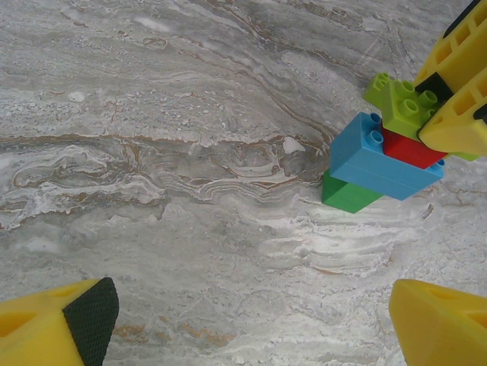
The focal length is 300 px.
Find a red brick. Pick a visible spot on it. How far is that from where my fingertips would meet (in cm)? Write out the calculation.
Where the fingertips would meet: at (251, 296), depth ≈ 9.3 cm
Red brick: at (411, 149), depth ≈ 17.8 cm
Forward = object depth - fingertip depth = 17.8 - 9.3 = 8.5 cm
Right of the fingertips ≈ 9.7 cm
Down from the fingertips ≈ -5.6 cm
Straight-line distance = √(forward² + right² + down²) = √(8.5² + 9.7² + (-5.6)²) = 14.1 cm
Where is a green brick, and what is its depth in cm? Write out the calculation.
Position in the image: (346, 194)
Edge pixels: (322, 183), (366, 205)
Apparent size = √((366 - 322)² + (205 - 183)²) = 49 px
Actual size ≈ 3.9 cm
Distance = focal length × actual size / apparent size = 300 × 3.9 / 49 = 23.9 cm
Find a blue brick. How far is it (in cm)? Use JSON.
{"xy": [380, 161], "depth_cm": 19.0}
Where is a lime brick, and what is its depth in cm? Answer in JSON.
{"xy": [407, 107], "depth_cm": 16.6}
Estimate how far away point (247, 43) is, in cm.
32.0
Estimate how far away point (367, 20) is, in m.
0.431
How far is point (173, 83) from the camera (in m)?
0.262
